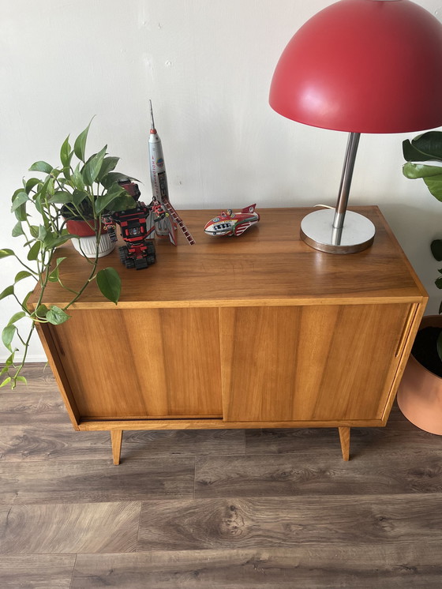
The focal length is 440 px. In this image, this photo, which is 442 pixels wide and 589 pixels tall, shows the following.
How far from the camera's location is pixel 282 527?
1319mm

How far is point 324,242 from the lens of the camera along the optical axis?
3.79 ft

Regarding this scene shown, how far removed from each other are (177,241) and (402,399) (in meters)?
1.00

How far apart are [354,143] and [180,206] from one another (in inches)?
23.7

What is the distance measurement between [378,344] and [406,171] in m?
0.43

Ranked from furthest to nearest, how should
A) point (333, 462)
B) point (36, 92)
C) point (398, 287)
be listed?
point (333, 462) > point (36, 92) > point (398, 287)

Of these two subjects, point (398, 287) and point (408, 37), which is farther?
point (398, 287)

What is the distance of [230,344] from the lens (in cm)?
113

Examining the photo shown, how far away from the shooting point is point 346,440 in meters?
1.44

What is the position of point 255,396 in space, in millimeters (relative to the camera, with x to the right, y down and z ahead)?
(98, 293, 1256)

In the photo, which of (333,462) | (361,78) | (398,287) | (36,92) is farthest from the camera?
(333,462)

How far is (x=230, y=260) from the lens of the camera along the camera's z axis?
116cm

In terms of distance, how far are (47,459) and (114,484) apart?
0.26 meters

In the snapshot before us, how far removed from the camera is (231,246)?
1.21 metres

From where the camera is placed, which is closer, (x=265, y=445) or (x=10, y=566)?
(x=10, y=566)

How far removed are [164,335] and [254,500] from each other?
0.65m

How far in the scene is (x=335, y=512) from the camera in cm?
135

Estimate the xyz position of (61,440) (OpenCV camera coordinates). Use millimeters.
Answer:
(-572, 524, 1569)

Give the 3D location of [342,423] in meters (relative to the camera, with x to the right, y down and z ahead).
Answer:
(0.37, 0.39, 1.33)

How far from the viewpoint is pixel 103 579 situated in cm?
123

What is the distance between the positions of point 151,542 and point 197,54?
1.38 metres

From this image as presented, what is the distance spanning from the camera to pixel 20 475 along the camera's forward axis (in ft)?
4.83

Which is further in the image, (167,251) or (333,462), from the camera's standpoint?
(333,462)
